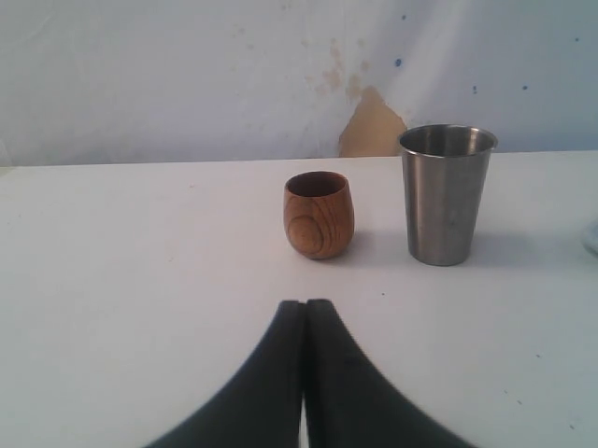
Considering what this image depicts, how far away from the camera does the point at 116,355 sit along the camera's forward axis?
0.368 meters

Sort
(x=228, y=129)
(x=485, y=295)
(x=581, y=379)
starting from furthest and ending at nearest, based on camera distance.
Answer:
(x=228, y=129), (x=485, y=295), (x=581, y=379)

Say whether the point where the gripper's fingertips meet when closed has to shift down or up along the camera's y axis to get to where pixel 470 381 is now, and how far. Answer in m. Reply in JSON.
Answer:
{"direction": "down", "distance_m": 0.091}

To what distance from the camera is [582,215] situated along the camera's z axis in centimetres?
51.0

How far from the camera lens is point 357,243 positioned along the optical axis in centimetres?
49.3

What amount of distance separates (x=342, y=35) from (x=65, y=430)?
1.898 ft

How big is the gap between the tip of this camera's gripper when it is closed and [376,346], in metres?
0.256

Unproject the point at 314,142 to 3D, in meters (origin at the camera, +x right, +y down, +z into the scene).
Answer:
(0.028, -0.101, 0.758)

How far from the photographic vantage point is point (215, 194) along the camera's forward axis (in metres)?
0.635

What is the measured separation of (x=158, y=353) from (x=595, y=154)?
2.103 feet

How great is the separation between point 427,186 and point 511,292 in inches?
4.62

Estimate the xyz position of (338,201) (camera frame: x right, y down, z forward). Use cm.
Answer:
(3.9, -0.2, 43.2)

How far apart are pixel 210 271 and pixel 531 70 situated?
53.2 centimetres

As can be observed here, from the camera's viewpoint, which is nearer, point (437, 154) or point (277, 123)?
point (437, 154)

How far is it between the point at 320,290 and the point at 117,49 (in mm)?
527

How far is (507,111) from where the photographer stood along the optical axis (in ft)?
2.289

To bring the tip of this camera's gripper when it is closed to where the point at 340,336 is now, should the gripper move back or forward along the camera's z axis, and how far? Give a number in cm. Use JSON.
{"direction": "back", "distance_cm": 2.0}

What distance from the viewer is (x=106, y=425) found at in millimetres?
309

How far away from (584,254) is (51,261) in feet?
1.786

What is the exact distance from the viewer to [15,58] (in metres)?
0.746

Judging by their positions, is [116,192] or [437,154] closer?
[437,154]

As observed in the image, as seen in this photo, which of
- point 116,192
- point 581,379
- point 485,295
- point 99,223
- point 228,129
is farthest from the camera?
point 228,129

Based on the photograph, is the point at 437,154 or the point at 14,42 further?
the point at 14,42

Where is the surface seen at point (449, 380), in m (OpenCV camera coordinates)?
(0.106, 0.123, 0.322)

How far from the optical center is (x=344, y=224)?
0.443 m

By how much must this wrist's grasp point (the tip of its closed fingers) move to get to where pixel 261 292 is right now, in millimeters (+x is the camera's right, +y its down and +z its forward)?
(-35, 51, 306)

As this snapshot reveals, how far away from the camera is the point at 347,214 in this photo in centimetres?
44.5
